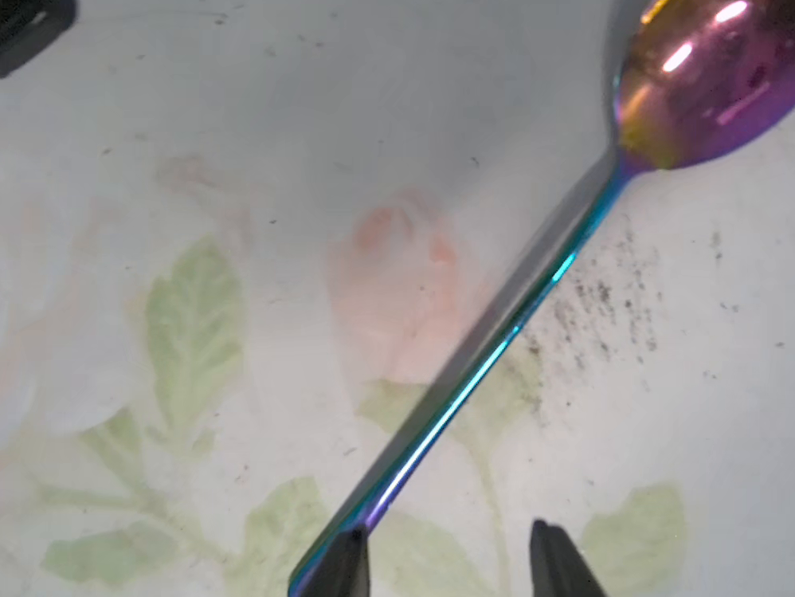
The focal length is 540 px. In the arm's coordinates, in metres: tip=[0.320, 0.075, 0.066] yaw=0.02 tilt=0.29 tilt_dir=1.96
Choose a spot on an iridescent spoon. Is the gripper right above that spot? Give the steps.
Iridescent spoon: pixel (739, 39)
Spot straight below the gripper: (455, 397)
Gap right in the picture: about 0.058 m
Gap up in the picture: about 0.085 m
Picture right, in the arm's axes = (cos(yaw), sin(yaw)) = (cos(0.02), sin(0.02)) = (1.000, 0.020)
Picture up, in the arm's axes = (-sin(yaw), cos(yaw)) = (-0.020, 1.000)
Move = gap right * picture right + gap up * picture up = 0.058 * (1.000, 0.020) + 0.085 * (-0.020, 1.000) = (0.056, 0.086) m
Target = tip + move = (0.320, 0.075) + (0.056, 0.086) = (0.376, 0.161) m
Length of the move = sqrt(0.056^2 + 0.086^2) = 0.103 m
Lined up (within 0.02 m)? 0.103 >= 0.02, so no
